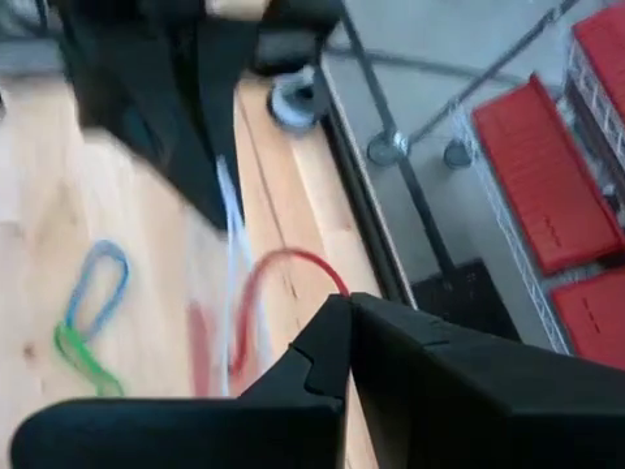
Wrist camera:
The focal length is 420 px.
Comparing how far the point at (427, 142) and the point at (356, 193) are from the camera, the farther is the point at (427, 142).
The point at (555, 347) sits 107.9 cm from the camera.
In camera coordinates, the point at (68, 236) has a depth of 33.2 cm.
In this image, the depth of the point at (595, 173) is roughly 111.7 cm.
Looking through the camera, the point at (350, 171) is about 48.8 cm away.
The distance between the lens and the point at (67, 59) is 15.6 cm.
